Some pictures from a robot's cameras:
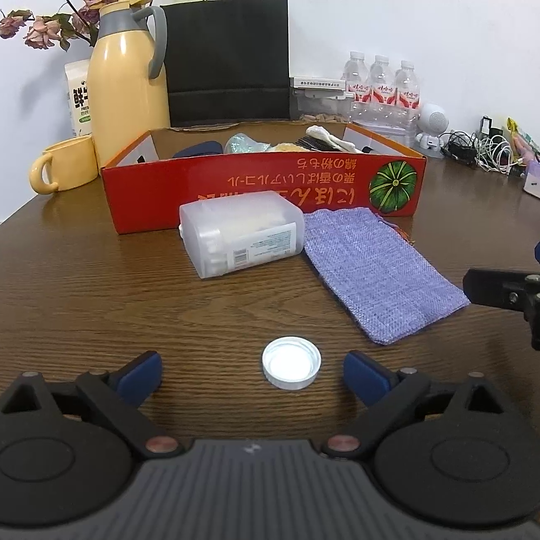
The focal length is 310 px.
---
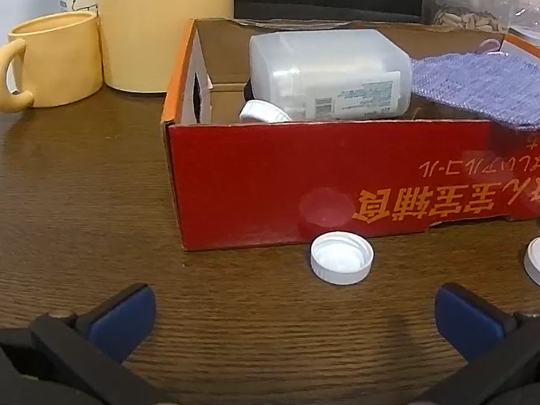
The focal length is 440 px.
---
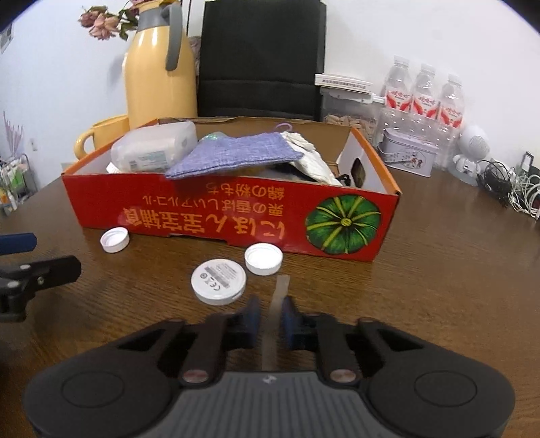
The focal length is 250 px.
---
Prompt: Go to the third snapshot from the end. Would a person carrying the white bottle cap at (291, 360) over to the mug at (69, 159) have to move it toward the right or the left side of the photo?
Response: left

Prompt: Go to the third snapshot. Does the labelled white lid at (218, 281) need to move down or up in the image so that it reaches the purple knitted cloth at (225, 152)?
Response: up

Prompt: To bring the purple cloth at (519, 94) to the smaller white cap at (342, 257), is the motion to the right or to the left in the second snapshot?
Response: left

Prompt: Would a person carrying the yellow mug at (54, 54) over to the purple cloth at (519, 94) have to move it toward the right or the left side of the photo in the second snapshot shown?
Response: right

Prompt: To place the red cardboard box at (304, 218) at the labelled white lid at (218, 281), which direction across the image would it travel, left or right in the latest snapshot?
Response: left

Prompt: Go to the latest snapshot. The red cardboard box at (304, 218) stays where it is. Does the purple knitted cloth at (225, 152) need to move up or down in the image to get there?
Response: down

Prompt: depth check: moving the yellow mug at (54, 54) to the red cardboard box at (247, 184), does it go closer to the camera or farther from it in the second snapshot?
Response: closer

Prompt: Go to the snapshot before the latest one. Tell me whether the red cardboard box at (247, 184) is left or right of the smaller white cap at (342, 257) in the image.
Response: left

